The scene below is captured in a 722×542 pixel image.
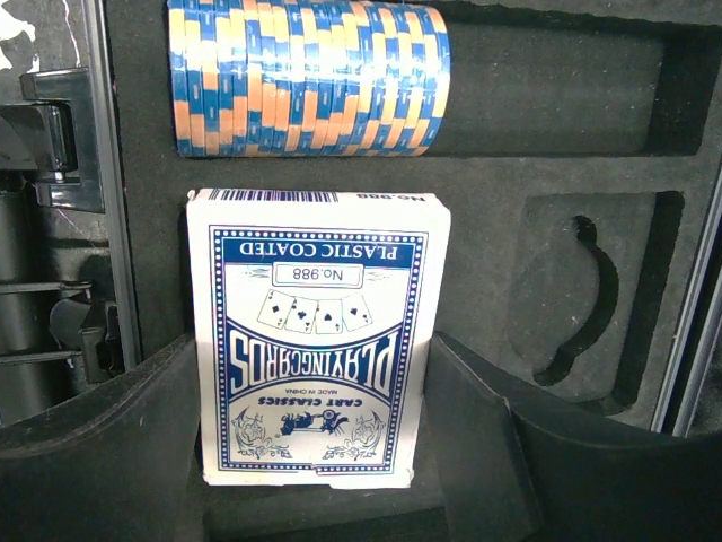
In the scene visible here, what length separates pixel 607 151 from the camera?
192 mm

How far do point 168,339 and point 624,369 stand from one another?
183 millimetres

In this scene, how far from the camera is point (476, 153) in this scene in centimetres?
17.1

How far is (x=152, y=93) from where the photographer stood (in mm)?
119

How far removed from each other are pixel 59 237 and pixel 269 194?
0.311 ft

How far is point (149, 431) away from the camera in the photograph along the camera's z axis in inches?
2.78

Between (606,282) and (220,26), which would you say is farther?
(606,282)

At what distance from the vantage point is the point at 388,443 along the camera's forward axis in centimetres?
14.6

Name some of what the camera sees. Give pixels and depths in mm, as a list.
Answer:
- black handle (11, 277): 148 mm
- case (485, 226): 159 mm
- blue-white card deck (316, 338): 130 mm
- curved cut-out pocket (587, 293): 209 mm

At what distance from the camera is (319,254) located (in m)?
0.121

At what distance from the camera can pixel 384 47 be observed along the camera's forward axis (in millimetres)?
118

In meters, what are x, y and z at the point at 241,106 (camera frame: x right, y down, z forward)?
(-0.028, -0.038, 0.112)

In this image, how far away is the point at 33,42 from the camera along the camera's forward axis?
149 millimetres

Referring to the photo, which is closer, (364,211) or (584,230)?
(364,211)

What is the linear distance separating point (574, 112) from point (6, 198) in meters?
0.193

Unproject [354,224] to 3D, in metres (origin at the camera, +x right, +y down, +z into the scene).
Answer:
(-0.002, -0.011, 0.120)

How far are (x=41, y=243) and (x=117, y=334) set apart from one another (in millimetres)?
52

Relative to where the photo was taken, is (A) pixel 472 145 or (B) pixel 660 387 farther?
(B) pixel 660 387
